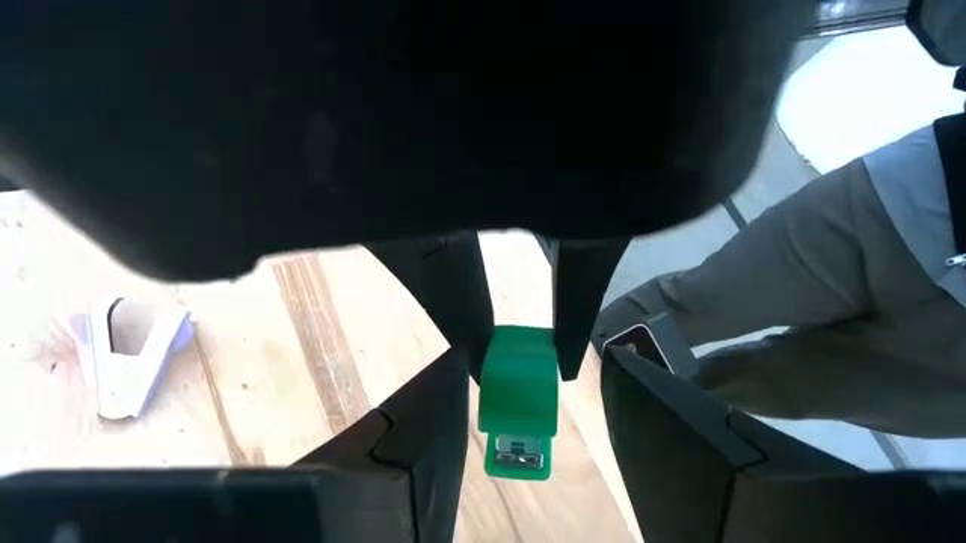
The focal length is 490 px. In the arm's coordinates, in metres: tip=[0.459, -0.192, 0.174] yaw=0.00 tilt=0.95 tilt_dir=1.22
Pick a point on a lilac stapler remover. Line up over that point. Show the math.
Lilac stapler remover: at (130, 347)
Spot straight below the gripper: (521, 368)
Offset right in the picture ≈ -0.114 m
Offset up in the picture ≈ 0.045 m
Picture right, in the arm's axes = (cos(yaw), sin(yaw)) = (cos(0.00), sin(0.00)) = (1.000, 0.000)
Picture up, in the arm's axes = (-sin(yaw), cos(yaw)) = (0.000, 1.000)
Move = offset right · picture right + offset up · picture up = -0.114 · (1.000, 0.000) + 0.045 · (0.000, 1.000) = (-0.114, 0.045) m
Goal = tip + move = (0.459, -0.192) + (-0.114, 0.045) = (0.345, -0.147) m
Distance to move = √((-0.114)² + 0.045²) = 0.123 m
Already lined up (within 0.02 m)? 0.123 ≥ 0.02, so no
